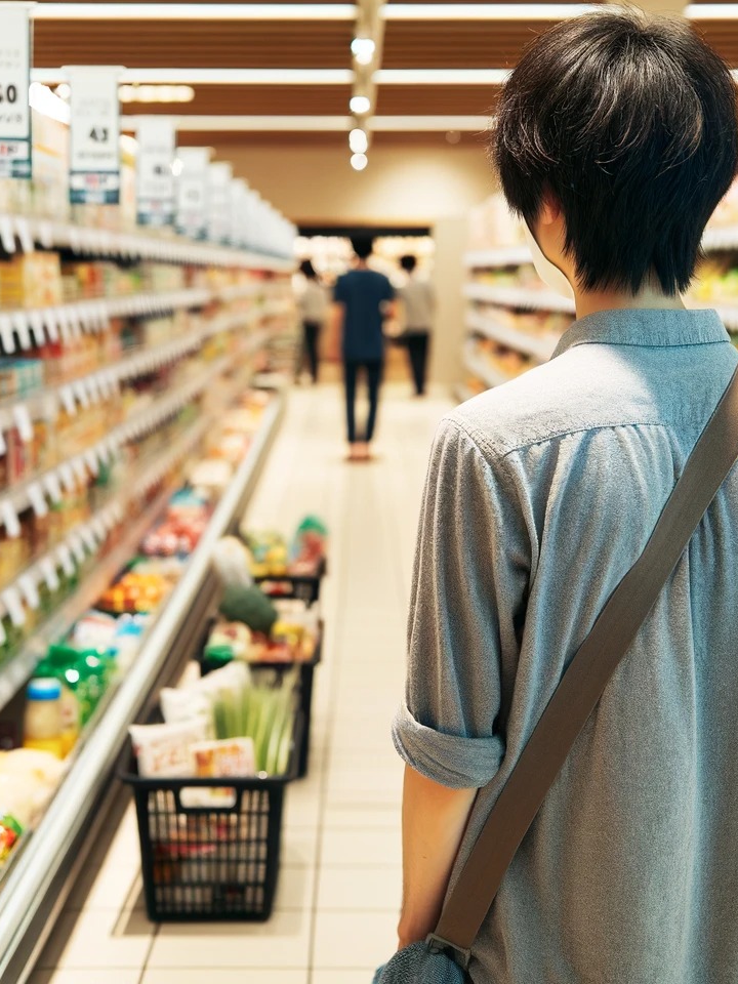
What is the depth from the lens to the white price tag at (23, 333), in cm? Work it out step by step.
Edge pixels: (17, 312), (27, 350)
Real span across the line of sight ≈ 11.3 cm
Span in the image = √((27 - 17)² + (350 - 312)²) = 39 px
Focal length ≈ 1170 px
Distance = focal length × real span / span in the image = 1170 × 11.3 / 39 = 339.0 cm
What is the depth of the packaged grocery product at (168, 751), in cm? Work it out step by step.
Edge pixels: (130, 735), (206, 735)
Real span across the line of sight ≈ 19.8 cm
Span in the image = 206 - 130 = 76 px
Distance = focal length × real span / span in the image = 1170 × 19.8 / 76 = 304.8 cm
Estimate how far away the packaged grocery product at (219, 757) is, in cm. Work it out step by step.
Edge pixels: (192, 761), (255, 755)
Real span across the line of sight ≈ 16.2 cm
Span in the image = √((255 - 192)² + (761 - 755)²) = 63 px
Distance = focal length × real span / span in the image = 1170 × 16.2 / 63 = 300.9 cm
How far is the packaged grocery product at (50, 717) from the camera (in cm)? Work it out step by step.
Edge pixels: (51, 677), (51, 753)
Real span across the line of sight ≈ 22.2 cm
Span in the image = 753 - 677 = 76 px
Distance = focal length × real span / span in the image = 1170 × 22.2 / 76 = 341.8 cm
